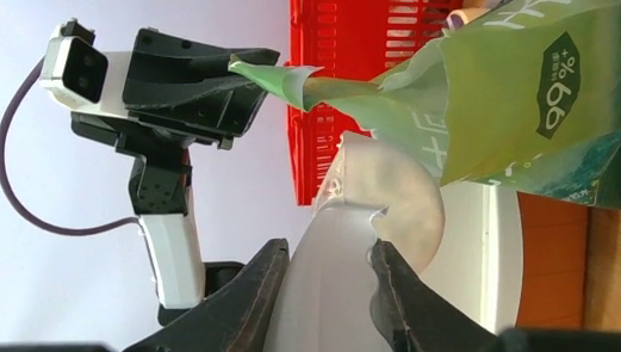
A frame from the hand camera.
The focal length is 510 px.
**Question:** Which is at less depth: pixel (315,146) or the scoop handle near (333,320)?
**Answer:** The scoop handle near (333,320) is closest.

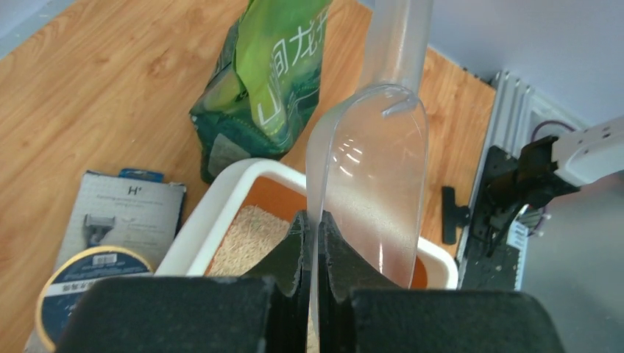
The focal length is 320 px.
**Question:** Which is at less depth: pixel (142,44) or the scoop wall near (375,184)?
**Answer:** The scoop wall near (375,184) is closest.

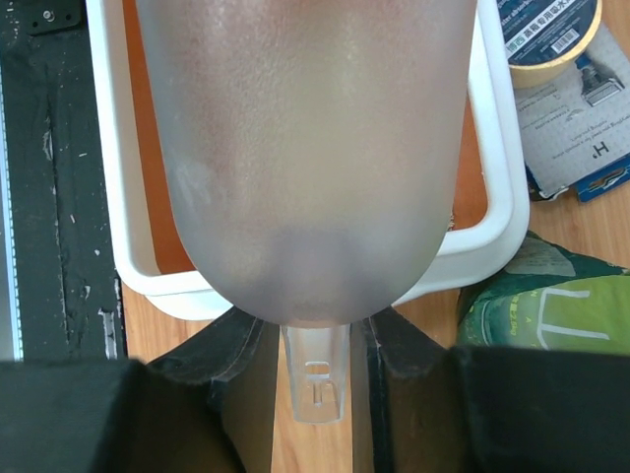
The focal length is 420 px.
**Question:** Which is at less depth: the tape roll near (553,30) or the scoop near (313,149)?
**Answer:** The scoop is closest.

